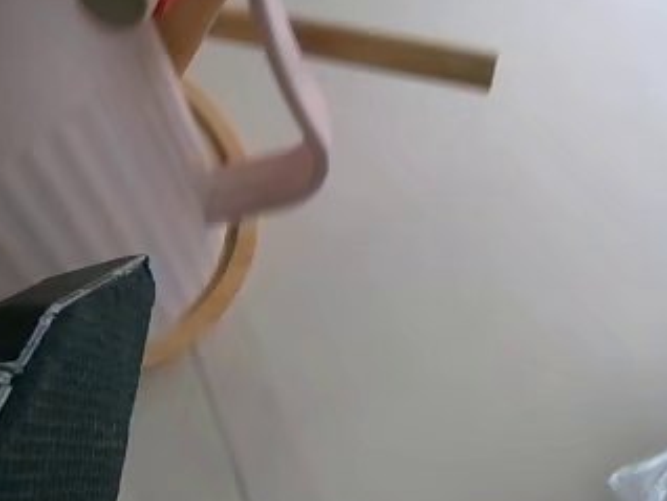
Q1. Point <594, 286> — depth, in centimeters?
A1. Point <594, 286> sits about 36.2 cm away.

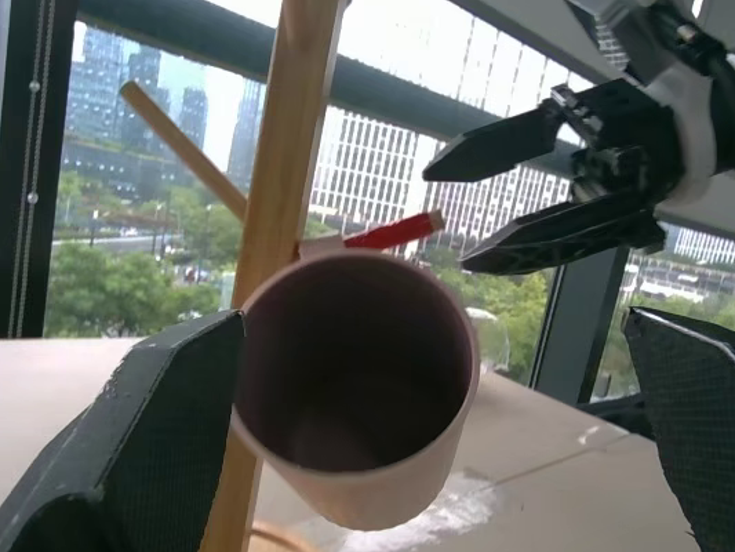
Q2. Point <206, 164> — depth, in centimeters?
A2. Point <206, 164> sits about 20.3 cm away.

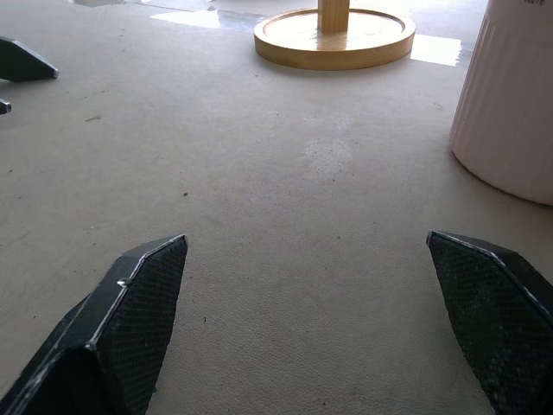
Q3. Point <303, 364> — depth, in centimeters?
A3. Point <303, 364> sits about 9.1 cm away.

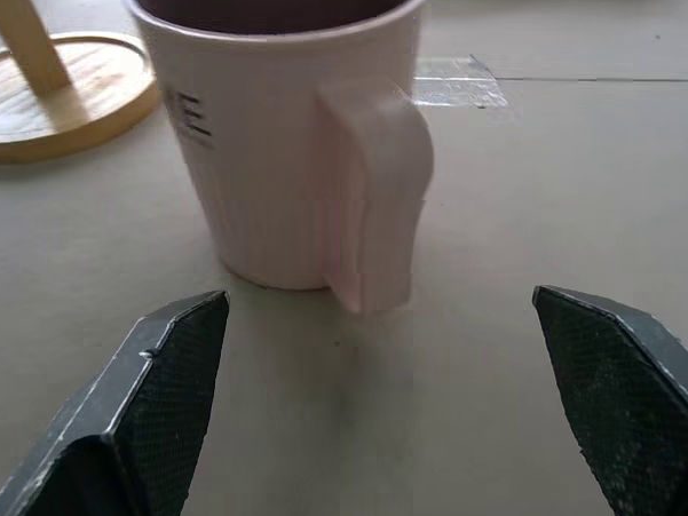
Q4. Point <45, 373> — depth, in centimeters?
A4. Point <45, 373> sits about 13.9 cm away.

